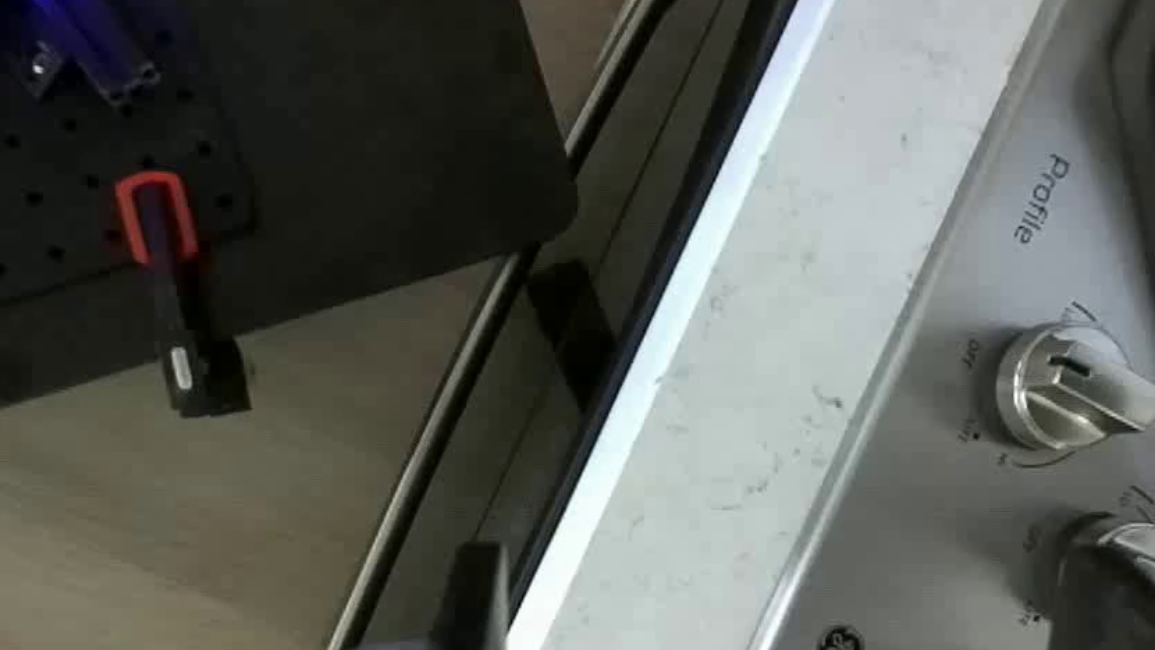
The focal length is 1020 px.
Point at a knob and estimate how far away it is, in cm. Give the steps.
Position in the image: (1079, 386)
Endpoints: (1048, 323), (1087, 447)
Apparent size = sqrt((1087 - 1048)^2 + (447 - 323)^2) = 130 px
Real size: about 4.3 cm
Distance from the camera = focal length * real size / apparent size = 1020 * 4.3 / 130 = 33.7 cm
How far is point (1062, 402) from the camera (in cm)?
32.3
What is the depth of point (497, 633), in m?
0.14
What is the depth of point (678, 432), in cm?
33.6
